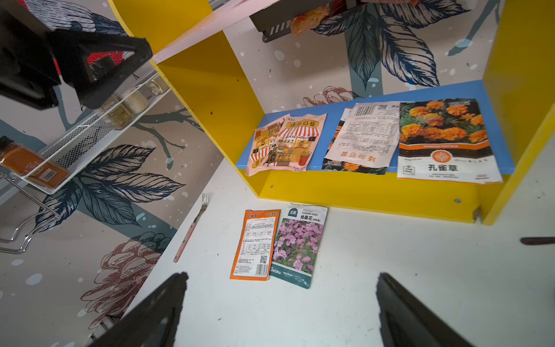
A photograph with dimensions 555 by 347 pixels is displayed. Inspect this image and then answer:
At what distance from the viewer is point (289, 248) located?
0.452 metres

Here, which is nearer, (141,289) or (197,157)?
(141,289)

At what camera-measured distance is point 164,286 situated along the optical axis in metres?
0.083

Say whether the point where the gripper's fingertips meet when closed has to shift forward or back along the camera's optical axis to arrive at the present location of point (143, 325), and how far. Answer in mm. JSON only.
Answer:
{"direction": "back", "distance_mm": 26}

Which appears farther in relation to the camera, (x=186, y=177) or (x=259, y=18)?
(x=186, y=177)

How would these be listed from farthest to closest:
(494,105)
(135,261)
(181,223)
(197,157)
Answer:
(197,157), (181,223), (135,261), (494,105)

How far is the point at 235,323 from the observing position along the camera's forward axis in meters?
0.408

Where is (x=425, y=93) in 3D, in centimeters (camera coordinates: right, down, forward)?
(29.1, -14.4, 38.3)

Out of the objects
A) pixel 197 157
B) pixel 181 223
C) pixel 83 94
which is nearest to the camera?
pixel 83 94

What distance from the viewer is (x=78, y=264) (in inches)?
20.04

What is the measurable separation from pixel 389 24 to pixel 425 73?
156 millimetres

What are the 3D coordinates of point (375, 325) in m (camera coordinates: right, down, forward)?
(0.158, 0.236, 0.319)

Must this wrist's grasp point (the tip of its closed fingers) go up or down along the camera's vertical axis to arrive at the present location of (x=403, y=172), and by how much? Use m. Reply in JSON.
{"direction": "up", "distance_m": 0.049}

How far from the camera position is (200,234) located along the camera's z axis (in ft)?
1.991

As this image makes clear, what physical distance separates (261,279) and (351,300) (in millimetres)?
194

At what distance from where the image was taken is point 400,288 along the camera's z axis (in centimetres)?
8.1

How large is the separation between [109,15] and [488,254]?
1.005 meters

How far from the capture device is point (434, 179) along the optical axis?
275mm

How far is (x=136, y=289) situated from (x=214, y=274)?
33.3cm

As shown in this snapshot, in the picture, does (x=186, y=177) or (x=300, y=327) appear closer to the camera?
(x=300, y=327)

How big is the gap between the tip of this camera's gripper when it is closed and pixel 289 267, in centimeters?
36.1

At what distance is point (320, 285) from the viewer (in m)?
0.386

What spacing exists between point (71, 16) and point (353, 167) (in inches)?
29.70

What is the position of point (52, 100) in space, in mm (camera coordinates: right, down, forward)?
(-193, -56, 166)

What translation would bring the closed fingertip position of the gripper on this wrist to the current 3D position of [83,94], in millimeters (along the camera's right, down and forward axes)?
(-180, -116, 83)

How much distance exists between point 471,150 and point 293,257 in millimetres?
356

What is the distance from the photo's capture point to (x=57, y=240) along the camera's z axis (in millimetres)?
479
